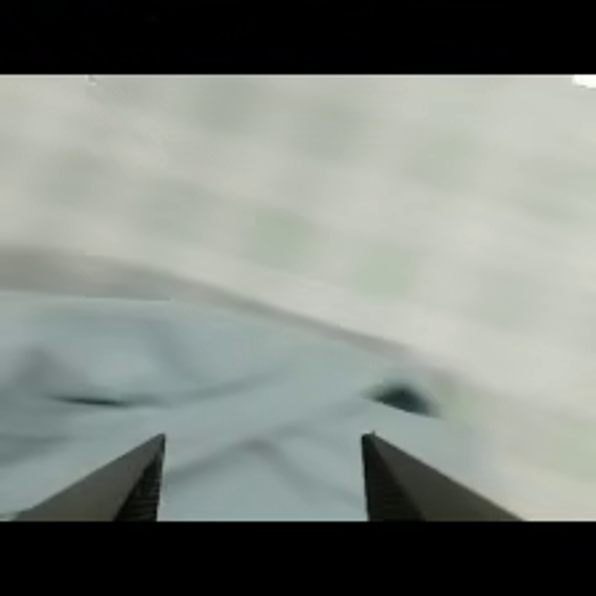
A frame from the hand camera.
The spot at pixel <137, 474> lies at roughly 16.1cm from the camera.
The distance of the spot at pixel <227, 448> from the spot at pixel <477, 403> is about 16.1cm.
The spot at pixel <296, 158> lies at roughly 40.9cm from the camera.
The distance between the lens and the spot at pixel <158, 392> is 40.1cm.
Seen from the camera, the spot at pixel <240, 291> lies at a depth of 40.4cm.
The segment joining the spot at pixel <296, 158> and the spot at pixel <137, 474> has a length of 29.8cm.
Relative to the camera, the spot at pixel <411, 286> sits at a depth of 39.4cm.
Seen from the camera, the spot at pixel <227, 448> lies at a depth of 39.4cm.
